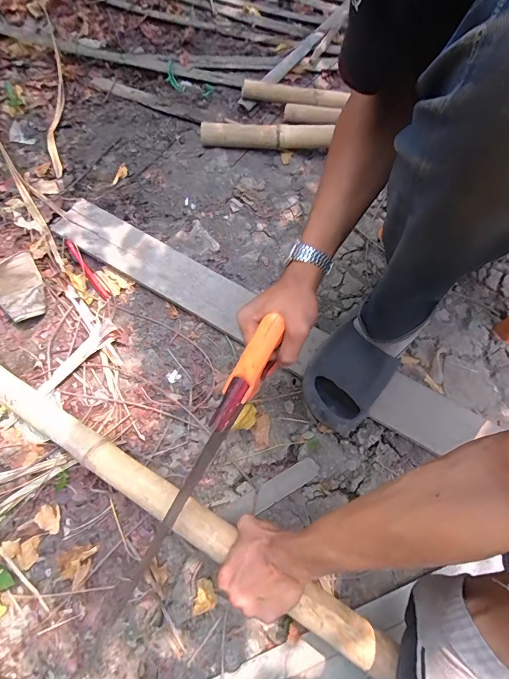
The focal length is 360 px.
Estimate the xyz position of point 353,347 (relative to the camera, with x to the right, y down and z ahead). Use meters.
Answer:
(0.161, 0.012, 0.588)

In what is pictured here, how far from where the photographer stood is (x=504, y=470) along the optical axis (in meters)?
0.272

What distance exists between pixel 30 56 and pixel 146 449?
105.5 cm

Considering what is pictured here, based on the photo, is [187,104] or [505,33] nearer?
[505,33]

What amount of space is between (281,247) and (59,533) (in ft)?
2.026

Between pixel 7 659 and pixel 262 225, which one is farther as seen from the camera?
pixel 262 225

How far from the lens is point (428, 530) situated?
0.998ft

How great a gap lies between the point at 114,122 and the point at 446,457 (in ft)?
3.194

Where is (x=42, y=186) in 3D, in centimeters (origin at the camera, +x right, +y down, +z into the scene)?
(-46.9, -33.7, 80.1)

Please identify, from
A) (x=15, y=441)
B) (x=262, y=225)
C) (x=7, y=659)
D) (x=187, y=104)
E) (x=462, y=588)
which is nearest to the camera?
(x=462, y=588)

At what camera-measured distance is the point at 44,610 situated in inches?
19.71

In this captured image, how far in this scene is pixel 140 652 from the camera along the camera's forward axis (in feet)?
1.611

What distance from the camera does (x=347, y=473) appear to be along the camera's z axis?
1.939 feet

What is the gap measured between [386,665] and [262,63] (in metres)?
1.194

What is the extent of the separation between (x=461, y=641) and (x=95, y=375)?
60.3 centimetres

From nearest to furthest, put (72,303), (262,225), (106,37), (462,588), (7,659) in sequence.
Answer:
(462,588)
(7,659)
(72,303)
(262,225)
(106,37)

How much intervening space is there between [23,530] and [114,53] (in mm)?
1089

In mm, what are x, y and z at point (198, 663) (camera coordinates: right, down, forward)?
(-75, 433, 485)

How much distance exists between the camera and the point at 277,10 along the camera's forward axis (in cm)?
101.2

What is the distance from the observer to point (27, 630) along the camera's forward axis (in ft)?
1.618

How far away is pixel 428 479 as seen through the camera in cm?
32.1

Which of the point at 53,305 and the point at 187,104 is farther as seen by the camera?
the point at 187,104

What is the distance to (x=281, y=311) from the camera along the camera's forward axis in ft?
1.304
